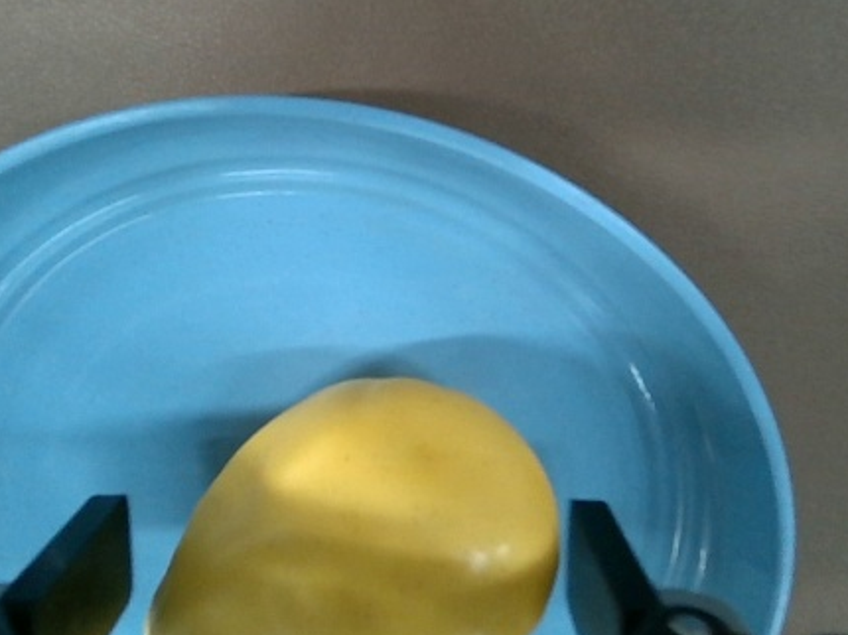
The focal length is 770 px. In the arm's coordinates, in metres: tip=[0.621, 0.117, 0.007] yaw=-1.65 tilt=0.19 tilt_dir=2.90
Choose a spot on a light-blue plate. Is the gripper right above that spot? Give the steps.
Light-blue plate: at (93, 314)
Spot straight below the gripper: (357, 517)
Gap right in the picture ≈ -0.053 m
Gap up in the picture ≈ 0.046 m
Picture right, in the arm's axes = (cos(yaw), sin(yaw)) = (cos(-1.65), sin(-1.65)) = (-0.079, -0.997)
Picture up, in the arm's axes = (-sin(yaw), cos(yaw)) = (0.997, -0.079)
Move = gap right × picture right + gap up × picture up = -0.053 × (-0.079, -0.997) + 0.046 × (0.997, -0.079) = (0.050, 0.049) m
New position = tip + move = (0.621, 0.117) + (0.050, 0.049) = (0.671, 0.166) m
Length of the move = √(0.050² + 0.049²) = 0.070 m
Lined up (within 0.02 m)? 0.070 ≥ 0.02, so no
